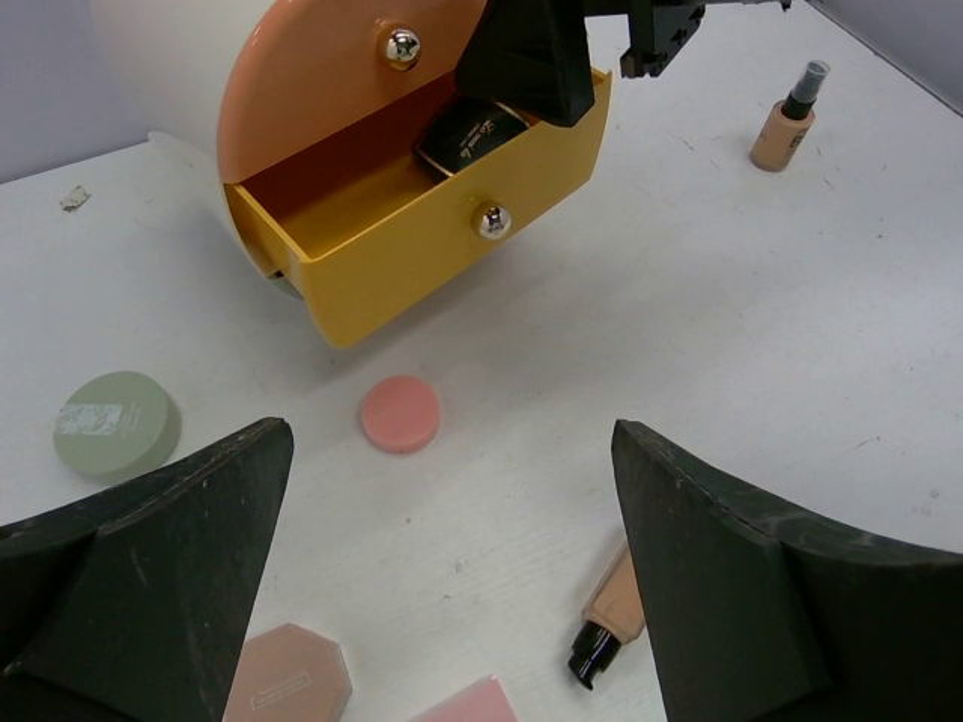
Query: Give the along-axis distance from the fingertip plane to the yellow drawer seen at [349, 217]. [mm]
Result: Around 243 mm to go.
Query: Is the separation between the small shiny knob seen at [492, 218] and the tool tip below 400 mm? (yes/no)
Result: Yes
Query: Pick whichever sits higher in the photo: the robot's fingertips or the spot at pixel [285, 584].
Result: In the photo, the robot's fingertips appear higher than the spot at pixel [285, 584].
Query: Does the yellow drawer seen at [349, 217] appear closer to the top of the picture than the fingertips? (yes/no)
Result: Yes.
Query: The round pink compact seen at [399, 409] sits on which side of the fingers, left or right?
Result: Left, judging by the image.
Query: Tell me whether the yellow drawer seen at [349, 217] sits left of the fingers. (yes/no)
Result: Yes
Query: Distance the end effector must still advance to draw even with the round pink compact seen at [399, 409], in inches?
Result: Roughly 6.3 in.
